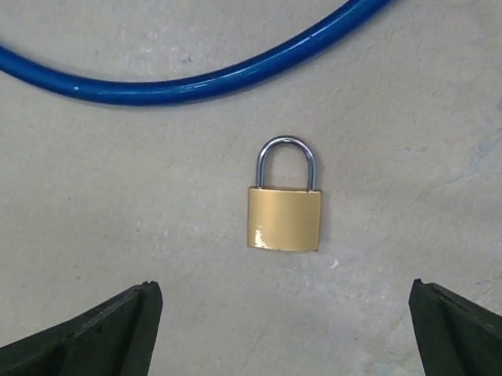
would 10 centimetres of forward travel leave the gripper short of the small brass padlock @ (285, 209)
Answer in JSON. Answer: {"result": false}
